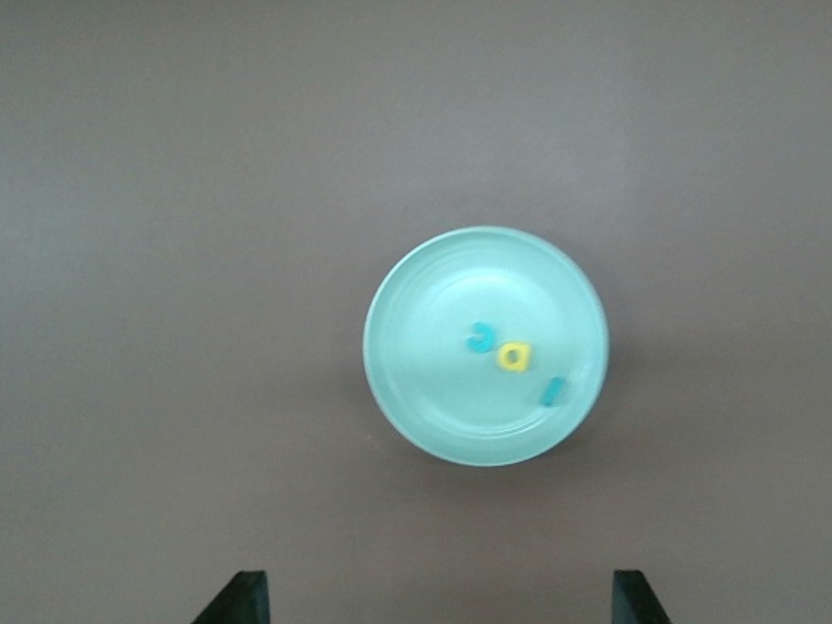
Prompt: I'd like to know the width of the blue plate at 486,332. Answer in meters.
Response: About 0.199 m across.

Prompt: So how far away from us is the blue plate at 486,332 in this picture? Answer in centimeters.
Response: Approximately 49.2 cm.

